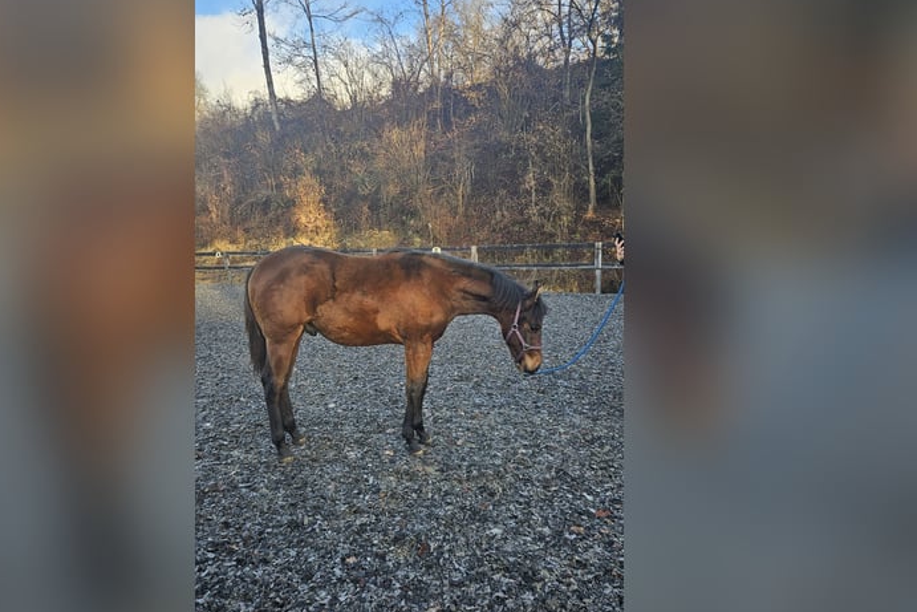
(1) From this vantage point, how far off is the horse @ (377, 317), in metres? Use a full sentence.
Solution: The photo places the horse @ (377, 317) at a depth of 3.57 m.
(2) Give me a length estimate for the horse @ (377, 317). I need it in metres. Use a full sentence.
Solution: The span of the horse @ (377, 317) along its longest direction is 2.13 m.
